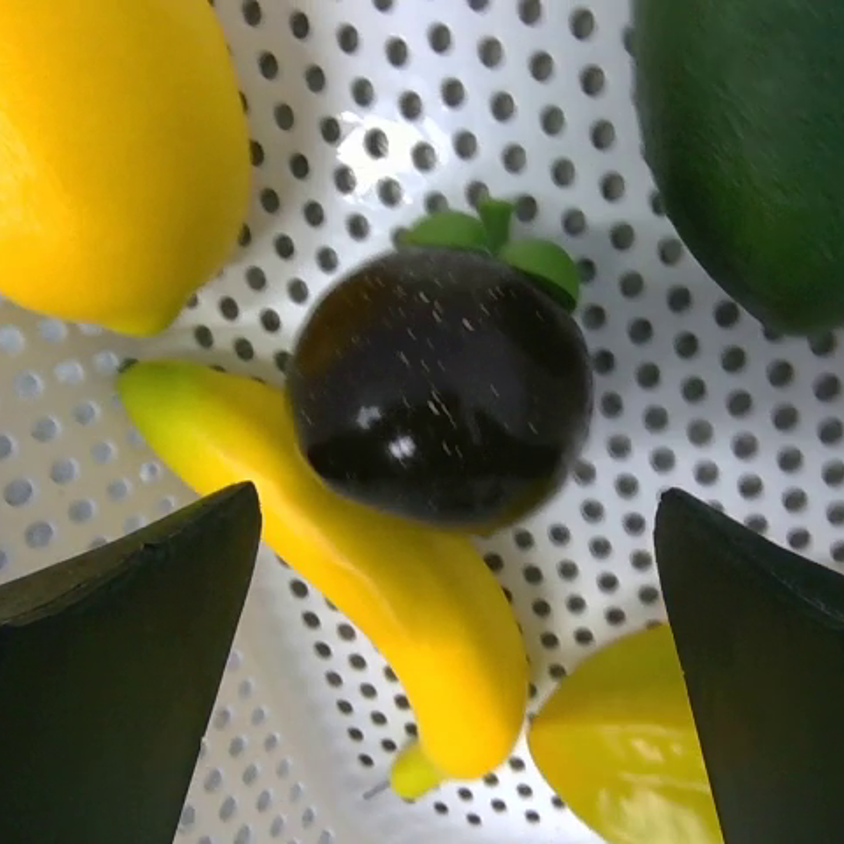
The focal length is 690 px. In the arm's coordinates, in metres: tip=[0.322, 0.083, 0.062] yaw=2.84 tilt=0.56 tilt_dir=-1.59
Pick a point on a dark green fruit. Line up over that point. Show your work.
Dark green fruit: pixel (820, 132)
Spot straight below the gripper: (451, 503)
Gap right in the image: about 0.062 m
Gap up in the image: about 0.073 m
Image right, in the arm's axes = (cos(yaw), sin(yaw)) = (cos(2.84), sin(2.84)) = (-0.955, 0.297)
Image up, in the arm's axes = (-sin(yaw), cos(yaw)) = (-0.297, -0.955)
Move = gap right * image right + gap up * image up = 0.062 * (-0.955, 0.297) + 0.073 * (-0.297, -0.955) = (-0.081, -0.051) m
New position = tip + move = (0.322, 0.083) + (-0.081, -0.051) = (0.241, 0.032) m
Distance to move = sqrt((-0.081)^2 + (-0.051)^2) = 0.096 m
Lined up already (within 0.02 m)? 0.096 >= 0.02, so no
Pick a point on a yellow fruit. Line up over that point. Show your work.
Yellow fruit: pixel (414, 584)
Spot straight below the gripper: (451, 503)
Gap right in the image: about -0.013 m
Gap up in the image: about -0.030 m
Image right, in the arm's axes = (cos(yaw), sin(yaw)) = (cos(2.84), sin(2.84)) = (-0.955, 0.297)
Image up, in the arm's axes = (-sin(yaw), cos(yaw)) = (-0.297, -0.955)
Move = gap right * image right + gap up * image up = -0.013 * (-0.955, 0.297) + (-0.030) * (-0.297, -0.955) = (0.021, 0.025) m
New position = tip + move = (0.322, 0.083) + (0.021, 0.025) = (0.343, 0.108) m
Distance to move = sqrt(0.021^2 + 0.025^2) = 0.033 m
Lined up already (within 0.02 m)? 0.033 >= 0.02, so no
